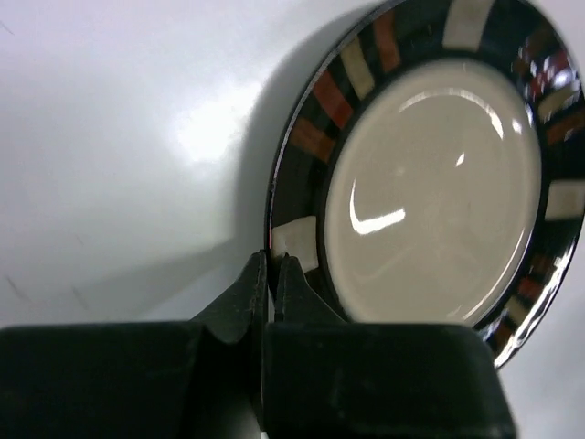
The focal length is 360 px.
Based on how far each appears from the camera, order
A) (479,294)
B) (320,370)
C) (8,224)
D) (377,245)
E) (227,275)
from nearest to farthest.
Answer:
(320,370), (8,224), (227,275), (377,245), (479,294)

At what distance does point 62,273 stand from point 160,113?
0.224 ft

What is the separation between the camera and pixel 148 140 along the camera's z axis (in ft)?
0.436

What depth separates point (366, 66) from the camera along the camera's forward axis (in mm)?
153

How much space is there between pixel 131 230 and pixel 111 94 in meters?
0.050

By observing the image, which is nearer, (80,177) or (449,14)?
(80,177)

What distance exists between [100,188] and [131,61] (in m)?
0.047

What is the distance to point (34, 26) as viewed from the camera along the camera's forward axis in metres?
0.112

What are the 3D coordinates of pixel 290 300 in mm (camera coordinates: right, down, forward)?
(-2, 21, 95)

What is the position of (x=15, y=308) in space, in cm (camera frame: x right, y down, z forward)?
(-9.8, 3.1, 12.4)

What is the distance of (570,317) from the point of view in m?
0.298

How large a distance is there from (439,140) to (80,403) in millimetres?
184

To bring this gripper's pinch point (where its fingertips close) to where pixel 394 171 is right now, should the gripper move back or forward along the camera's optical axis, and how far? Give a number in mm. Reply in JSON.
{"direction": "forward", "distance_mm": 24}

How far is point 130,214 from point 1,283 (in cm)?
4.7

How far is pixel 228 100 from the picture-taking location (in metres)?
0.142

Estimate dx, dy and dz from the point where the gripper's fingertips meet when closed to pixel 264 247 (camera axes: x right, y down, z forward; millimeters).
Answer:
(-7, -7, 4)

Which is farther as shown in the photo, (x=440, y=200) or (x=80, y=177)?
(x=440, y=200)

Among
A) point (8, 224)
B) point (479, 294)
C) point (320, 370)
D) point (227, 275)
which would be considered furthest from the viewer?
point (479, 294)

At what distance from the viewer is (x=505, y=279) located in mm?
227

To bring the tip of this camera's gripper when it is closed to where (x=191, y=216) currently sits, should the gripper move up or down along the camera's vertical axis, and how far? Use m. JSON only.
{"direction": "up", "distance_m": 0.020}

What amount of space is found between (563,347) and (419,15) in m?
0.304

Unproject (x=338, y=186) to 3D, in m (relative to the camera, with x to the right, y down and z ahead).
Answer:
(0.020, -0.015, 0.164)

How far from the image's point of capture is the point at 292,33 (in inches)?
5.84

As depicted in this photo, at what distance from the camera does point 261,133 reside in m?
0.150

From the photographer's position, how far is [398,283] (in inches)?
7.45

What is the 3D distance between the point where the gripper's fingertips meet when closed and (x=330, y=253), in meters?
0.031

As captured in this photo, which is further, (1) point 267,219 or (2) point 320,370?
(1) point 267,219
